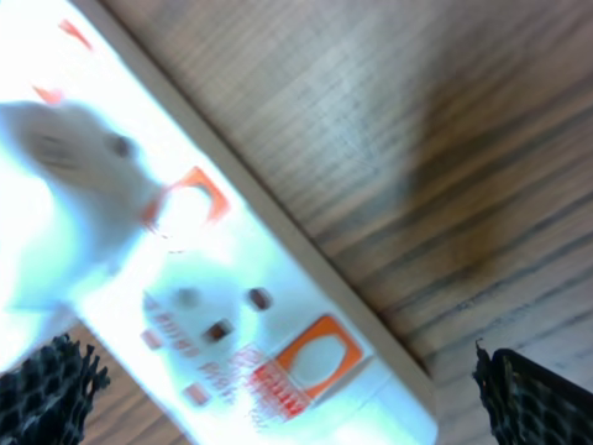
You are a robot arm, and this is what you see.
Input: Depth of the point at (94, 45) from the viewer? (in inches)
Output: It's about 4.3 inches away.
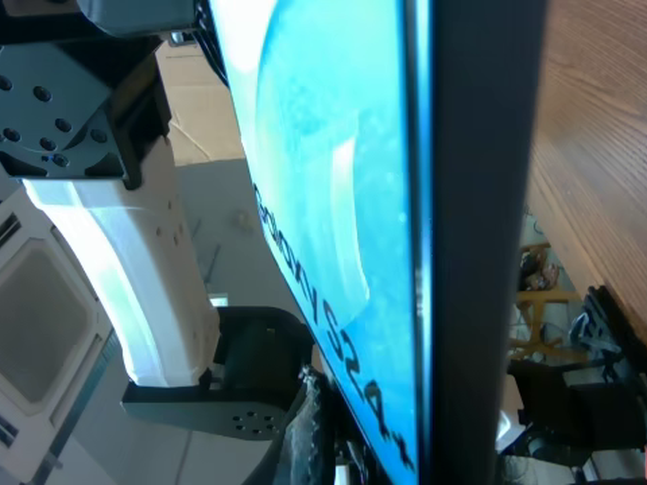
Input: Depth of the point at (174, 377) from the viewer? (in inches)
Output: It's about 12.6 inches away.
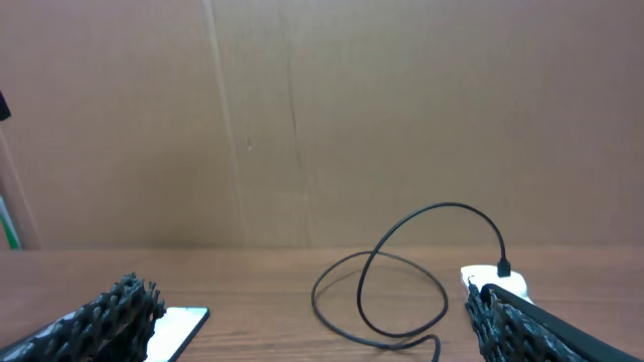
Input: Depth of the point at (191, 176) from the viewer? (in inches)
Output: It's about 27.8 inches away.
